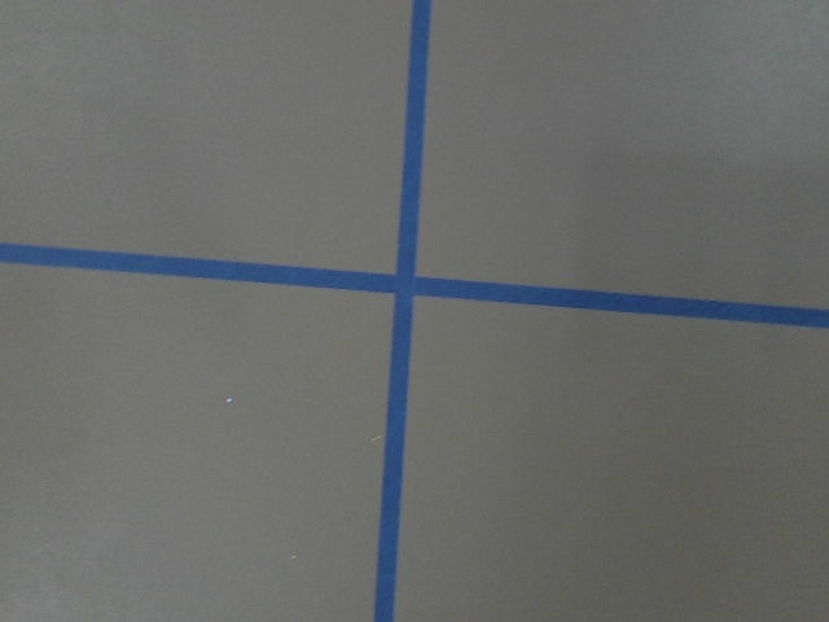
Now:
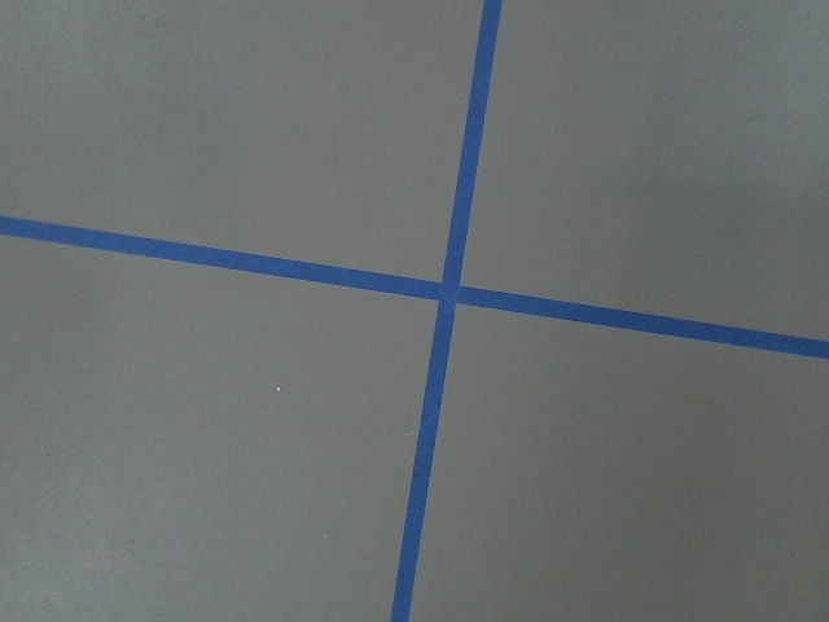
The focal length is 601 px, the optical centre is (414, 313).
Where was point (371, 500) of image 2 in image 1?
[338, 513]
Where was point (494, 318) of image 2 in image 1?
[454, 308]
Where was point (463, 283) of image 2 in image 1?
[418, 273]
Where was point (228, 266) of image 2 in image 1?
[171, 274]
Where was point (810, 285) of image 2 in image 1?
[778, 250]
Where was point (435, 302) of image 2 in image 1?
[392, 296]
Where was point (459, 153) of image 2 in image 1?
[405, 141]
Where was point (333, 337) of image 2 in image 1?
[286, 341]
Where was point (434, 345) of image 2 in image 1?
[394, 341]
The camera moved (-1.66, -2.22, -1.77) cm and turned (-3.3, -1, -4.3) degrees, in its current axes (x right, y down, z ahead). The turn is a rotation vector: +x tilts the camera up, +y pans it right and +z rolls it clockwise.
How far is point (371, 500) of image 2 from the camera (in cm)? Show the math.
Match in image 1: (338, 513)
Lens distortion: small
With the camera's turn undone = (338, 513) rotated by (3.3, 1, 4.3) degrees = (337, 469)
Disparity in x = 337 - 371 = -34 px
Pixels from centre = 337 - 414 = -77 px
Depth = (focal length × move right - pixels from centre × move ahead) / disparity = (601 × (-1.66) - (-77) × (-1.77)) / (-34) = (-997.66 - 136.29) / (-34) = -1133.95 / (-34) = 33.4 cm
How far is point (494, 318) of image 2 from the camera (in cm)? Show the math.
Match in image 1: (454, 308)
Lens distortion: small
With the camera's turn undone = (454, 308) rotated by (3.3, 1, 4.3) degrees = (466, 277)
Disparity in y = 277 - 318 = -41 px
Pixels from centre = 277 - 313 = -36 px
Depth = (focal length × move down - pixels from centre × move ahead) / disparity = (601 × (-2.22) - (-36) × (-1.77)) / (-41) = (-1334.22 - 63.72) / (-41) = -1397.94 / (-41) = 34.1 cm
